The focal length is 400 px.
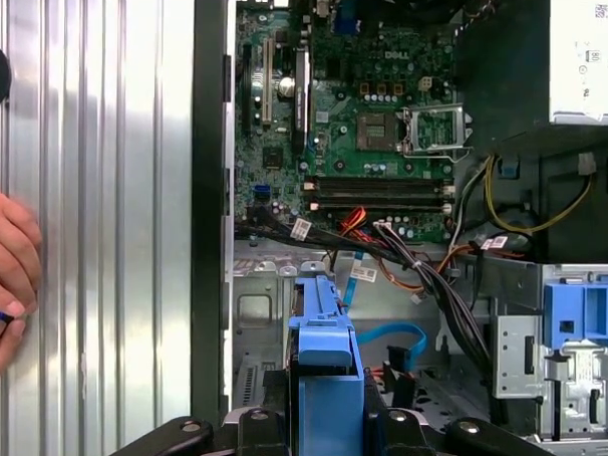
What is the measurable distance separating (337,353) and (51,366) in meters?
0.42

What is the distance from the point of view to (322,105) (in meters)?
0.42

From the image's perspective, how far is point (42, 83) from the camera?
0.41 metres

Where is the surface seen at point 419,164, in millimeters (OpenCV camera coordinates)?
(125, -69, 433)

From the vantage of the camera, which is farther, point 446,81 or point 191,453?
point 446,81

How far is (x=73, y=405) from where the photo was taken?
0.42 m

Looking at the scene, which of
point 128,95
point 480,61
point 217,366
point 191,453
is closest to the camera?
point 191,453

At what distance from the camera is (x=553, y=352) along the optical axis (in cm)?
29.3

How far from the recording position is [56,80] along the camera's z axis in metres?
0.42

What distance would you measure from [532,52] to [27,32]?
490 mm

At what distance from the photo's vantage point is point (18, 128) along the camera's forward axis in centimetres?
41.2

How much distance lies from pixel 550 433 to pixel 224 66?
35.1cm

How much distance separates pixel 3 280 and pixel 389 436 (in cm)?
40.6

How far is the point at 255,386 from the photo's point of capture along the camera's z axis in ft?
1.20

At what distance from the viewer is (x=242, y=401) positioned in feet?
1.09

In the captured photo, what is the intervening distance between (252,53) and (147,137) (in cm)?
14.2

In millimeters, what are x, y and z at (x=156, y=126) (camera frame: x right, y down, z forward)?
(-160, -110, 426)

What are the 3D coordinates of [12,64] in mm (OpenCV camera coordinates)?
(-308, -173, 412)

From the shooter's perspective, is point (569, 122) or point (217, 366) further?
point (569, 122)

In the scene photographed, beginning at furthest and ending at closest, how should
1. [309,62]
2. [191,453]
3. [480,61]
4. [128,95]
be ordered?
1. [128,95]
2. [480,61]
3. [309,62]
4. [191,453]

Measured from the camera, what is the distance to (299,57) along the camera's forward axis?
1.152 ft

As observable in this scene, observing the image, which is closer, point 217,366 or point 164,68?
point 217,366

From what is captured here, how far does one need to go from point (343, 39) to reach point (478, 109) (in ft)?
0.52
